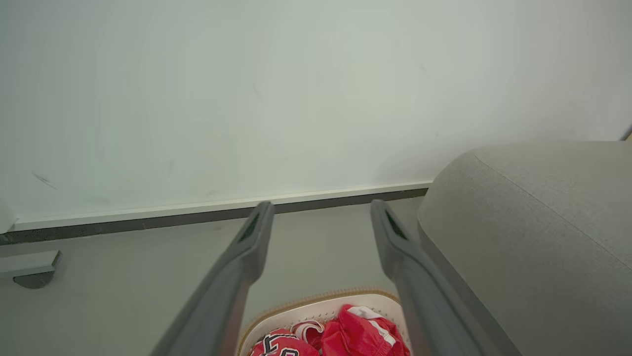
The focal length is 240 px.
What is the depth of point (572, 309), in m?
0.334
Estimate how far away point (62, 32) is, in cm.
38.0
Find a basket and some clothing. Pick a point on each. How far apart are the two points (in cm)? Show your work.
Basket: pixel (317, 308), depth ~ 42.0 cm
Clothing: pixel (361, 334), depth ~ 38.9 cm
Offset in the image plane ~ 7.7 cm
Depth offset = 42.0 - 38.9 = 3.1 cm
Distance = sqrt(offset in the image plane**2 + depth offset**2) = sqrt(7.7**2 + 3.1**2) = 8.3 cm
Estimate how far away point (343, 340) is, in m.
0.400
